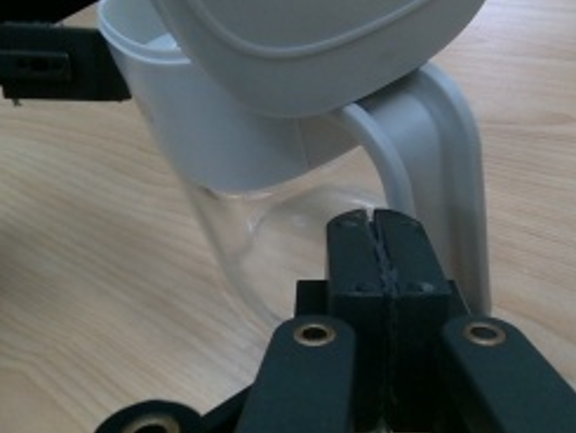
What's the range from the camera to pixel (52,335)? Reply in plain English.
Pixel (52,335) sits 202 mm from the camera.

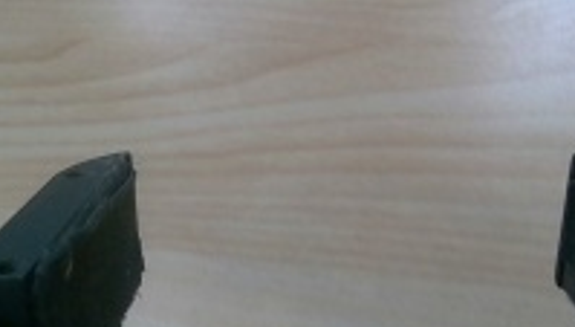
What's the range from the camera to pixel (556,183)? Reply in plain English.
Pixel (556,183) sits 153 mm from the camera.

